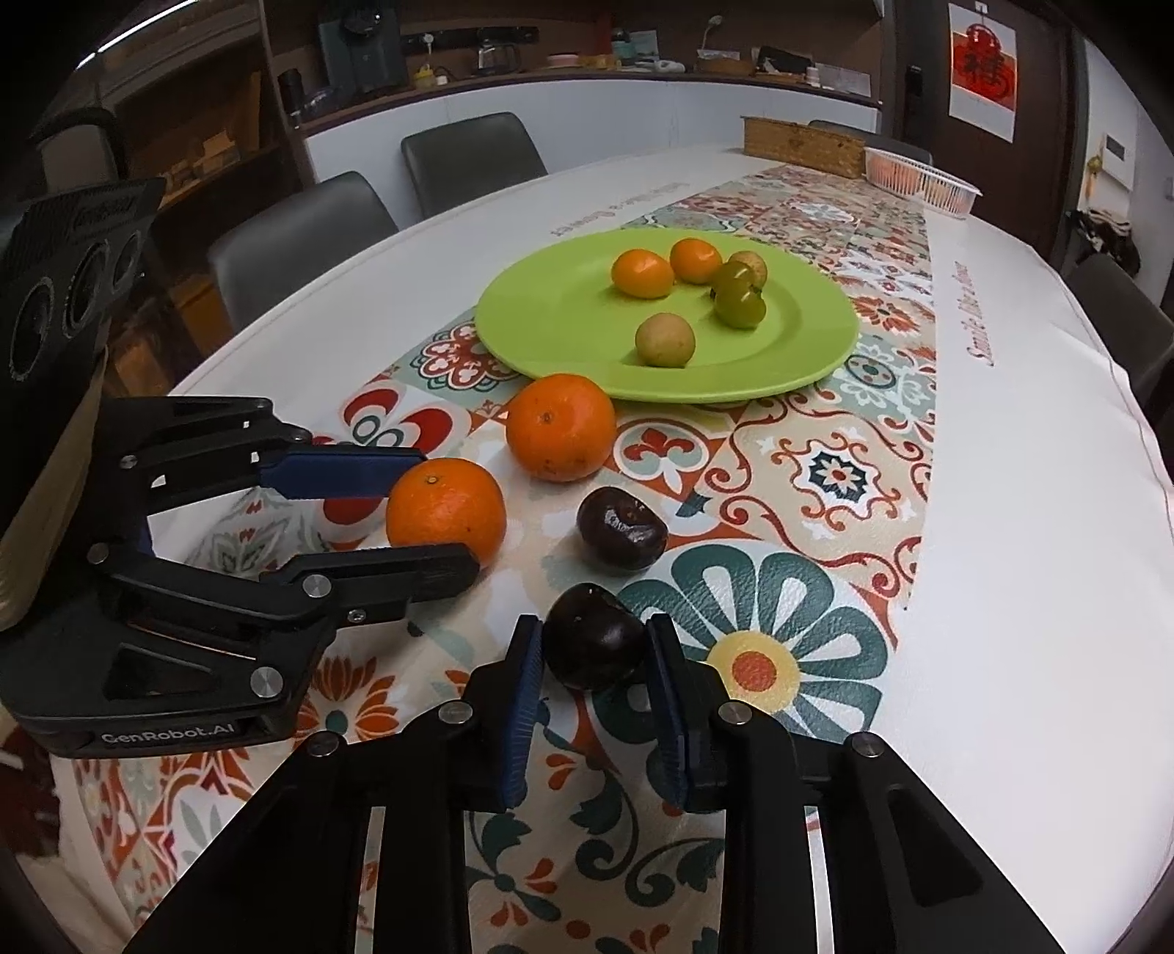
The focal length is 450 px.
Zoomed in at the bottom of this image and scrolling up, which of the dark fruit at (593, 643) or the orange fruit at (560, 422) comes into view first?

The dark fruit

Suppose a person claims the dark fruit at (593, 643) is farther from the lens than the orange fruit at (560, 422). Is that person right or wrong?

Wrong

If both were the same real size, which would look smaller in the photo: the dark fruit at (593, 643) or the orange fruit at (560, 422)?

The orange fruit

Would you be wrong to say the wicker box at (780, 140) is in neither the centre nor the left of the picture?

No

